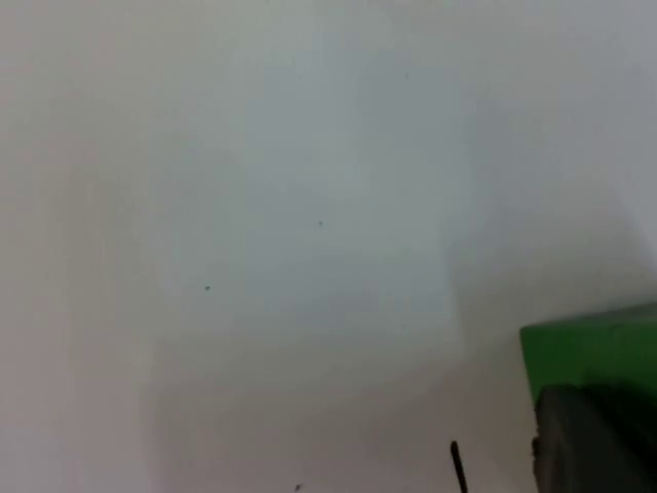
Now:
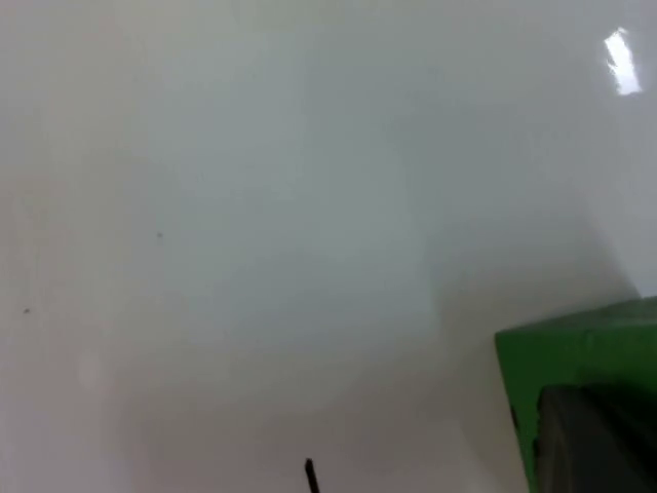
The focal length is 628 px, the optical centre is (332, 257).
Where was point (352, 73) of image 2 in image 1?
[500, 74]
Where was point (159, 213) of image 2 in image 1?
[323, 205]
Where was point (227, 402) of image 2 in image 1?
[382, 386]
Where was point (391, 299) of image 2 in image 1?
[534, 296]
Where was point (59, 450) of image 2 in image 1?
[235, 421]
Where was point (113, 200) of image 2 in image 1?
[283, 192]
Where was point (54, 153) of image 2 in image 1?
[233, 147]
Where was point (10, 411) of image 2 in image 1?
[194, 382]
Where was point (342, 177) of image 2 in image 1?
[489, 175]
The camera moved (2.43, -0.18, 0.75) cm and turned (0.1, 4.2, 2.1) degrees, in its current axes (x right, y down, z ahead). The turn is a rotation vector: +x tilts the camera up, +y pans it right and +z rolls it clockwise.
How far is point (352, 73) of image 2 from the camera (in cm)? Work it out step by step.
Match in image 1: (500, 74)
Lens distortion: small
Without the rotation = (500, 74) rotated by (-0.1, -4.2, -2.1) degrees = (445, 73)
Parallax in x = 445 − 352 = 93 px
Pixels from centre = 445 − 332 = 113 px
Depth = (focal length × move right − pixels from centre × move ahead) / parallax = (628 × 2.43 − 113 × 0.75) / 93 = (1526.04 − 84.75) / 93 = 1441.29 / 93 = 15.5 cm
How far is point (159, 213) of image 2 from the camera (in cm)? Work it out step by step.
Match in image 1: (323, 205)
Lens distortion: small
Without the rotation = (323, 205) rotated by (-0.1, -4.2, -2.1) degrees = (275, 207)
Parallax in x = 275 − 159 = 116 px
Pixels from centre = 275 − 332 = -57 px
Depth = (focal length × move right − pixels from centre × move ahead) / parallax = (628 × 2.43 − (-57) × 0.75) / 116 = (1526.04 − (-42.75)) / 116 = 1568.79 / 116 = 13.5 cm
